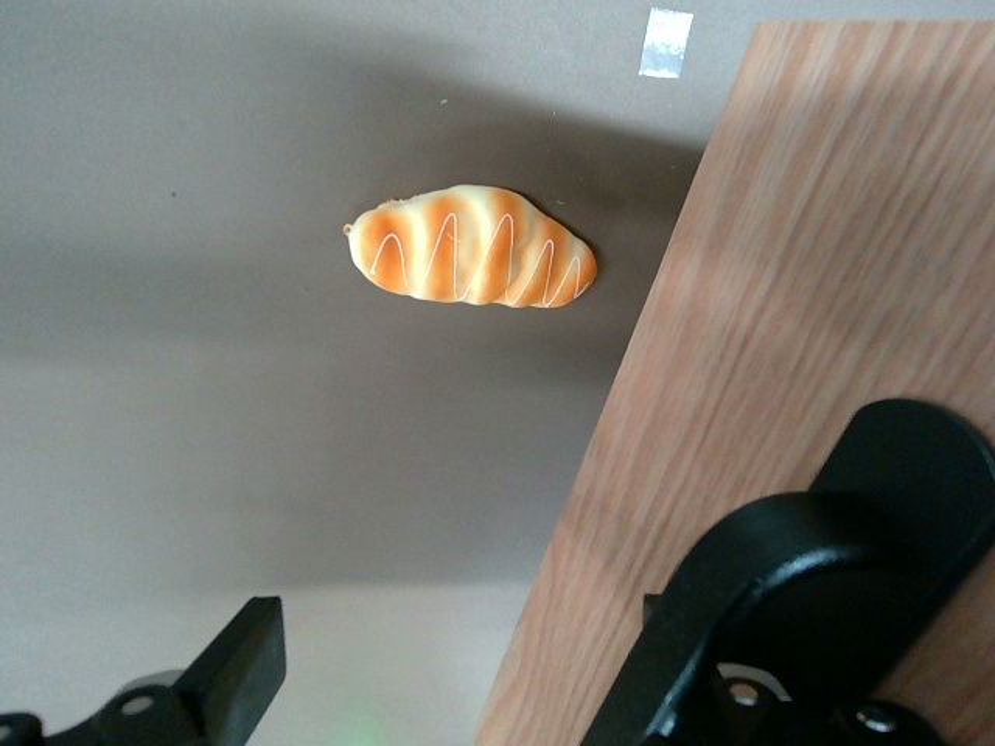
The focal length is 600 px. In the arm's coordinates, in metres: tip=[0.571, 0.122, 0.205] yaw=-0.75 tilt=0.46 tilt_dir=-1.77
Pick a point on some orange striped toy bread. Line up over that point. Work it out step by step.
Orange striped toy bread: at (471, 244)
Where the gripper would land: (382, 286)
Error right in the image ≈ 0.044 m
Error up in the image ≈ 0.031 m
Image right, in the arm's axes = (cos(yaw), sin(yaw)) = (cos(-0.75), sin(-0.75)) = (0.732, -0.682)
Image up, in the arm's axes = (-sin(yaw), cos(yaw)) = (0.682, 0.732)
Move = error right * image right + error up * image up = 0.044 * (0.732, -0.682) + 0.031 * (0.682, 0.732) = (0.053, -0.007) m
Target = tip + move = (0.571, 0.122) + (0.053, -0.007) = (0.624, 0.115) m
Distance to move = sqrt(0.053^2 + (-0.007)^2) = 0.053 m
Already lined up (within 0.02 m)? 0.053 >= 0.02, so no
